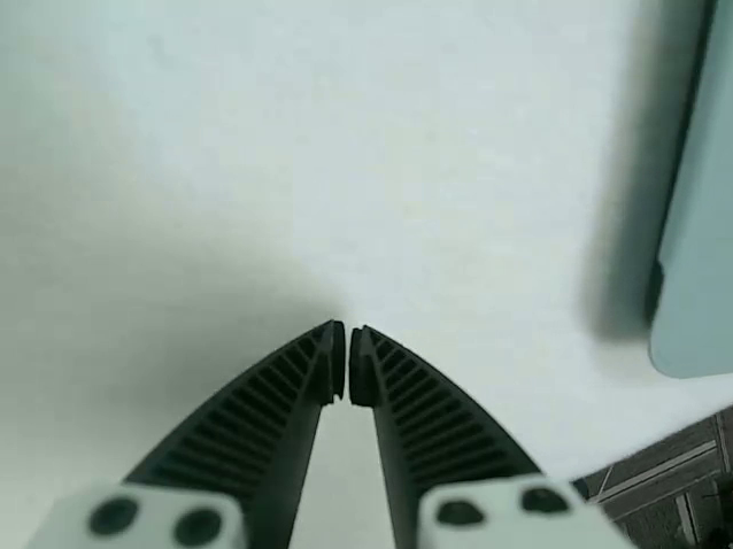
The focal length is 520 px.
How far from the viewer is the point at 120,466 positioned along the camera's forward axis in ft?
0.463

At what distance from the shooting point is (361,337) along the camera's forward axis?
124 millimetres

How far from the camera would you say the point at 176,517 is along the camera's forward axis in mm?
72

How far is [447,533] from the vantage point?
7.0 centimetres

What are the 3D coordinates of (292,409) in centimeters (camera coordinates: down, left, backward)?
(2.6, 1.4, -10.0)

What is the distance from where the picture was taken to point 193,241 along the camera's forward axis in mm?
122

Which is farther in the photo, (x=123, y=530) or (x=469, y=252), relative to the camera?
(x=469, y=252)

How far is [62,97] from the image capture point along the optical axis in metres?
0.106

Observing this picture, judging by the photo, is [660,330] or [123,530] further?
[660,330]

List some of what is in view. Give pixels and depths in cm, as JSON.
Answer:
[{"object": "pale block", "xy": [694, 229], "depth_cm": 12.8}]

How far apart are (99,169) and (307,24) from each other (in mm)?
54

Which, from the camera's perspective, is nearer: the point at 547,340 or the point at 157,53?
the point at 157,53

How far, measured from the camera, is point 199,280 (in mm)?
125

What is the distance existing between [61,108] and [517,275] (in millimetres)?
114

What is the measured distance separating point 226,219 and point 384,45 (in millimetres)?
53

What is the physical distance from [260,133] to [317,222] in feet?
0.080

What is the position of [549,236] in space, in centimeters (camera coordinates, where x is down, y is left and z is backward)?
(-1.0, -4.8, -13.8)

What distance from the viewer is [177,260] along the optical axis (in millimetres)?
123
